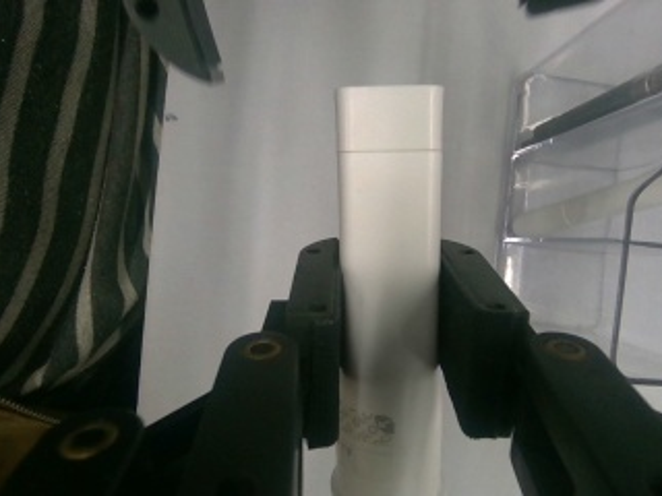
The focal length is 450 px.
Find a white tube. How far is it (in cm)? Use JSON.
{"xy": [389, 114], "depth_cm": 7.1}
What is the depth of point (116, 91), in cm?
22.6
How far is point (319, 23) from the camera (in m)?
0.208
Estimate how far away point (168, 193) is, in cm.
20.3
